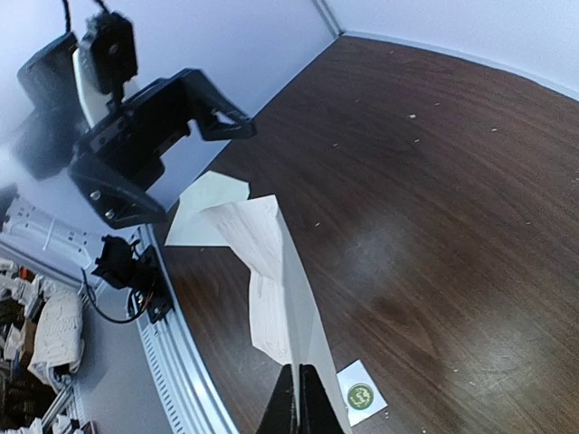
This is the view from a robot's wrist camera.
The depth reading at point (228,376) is 41 cm.
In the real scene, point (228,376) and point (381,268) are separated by 27 cm, point to point.
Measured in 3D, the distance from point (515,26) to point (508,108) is 14 cm.
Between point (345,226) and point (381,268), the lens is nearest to point (381,268).
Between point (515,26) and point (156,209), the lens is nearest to point (156,209).
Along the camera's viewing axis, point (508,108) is 37 cm out.
